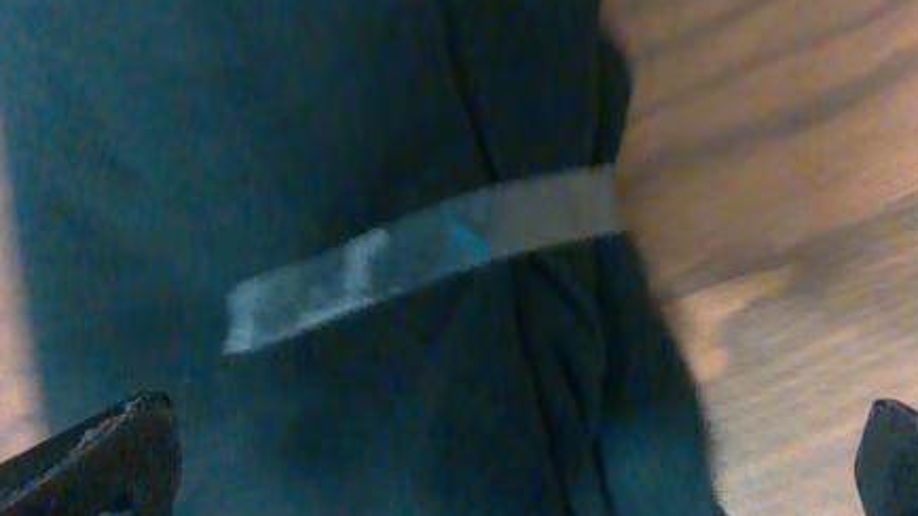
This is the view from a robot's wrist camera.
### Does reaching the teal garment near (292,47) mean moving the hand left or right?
Left.

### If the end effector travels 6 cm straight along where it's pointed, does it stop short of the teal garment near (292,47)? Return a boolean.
True

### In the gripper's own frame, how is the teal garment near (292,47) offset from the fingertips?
Left 5.2 cm, up 3.8 cm and forward 8.5 cm.

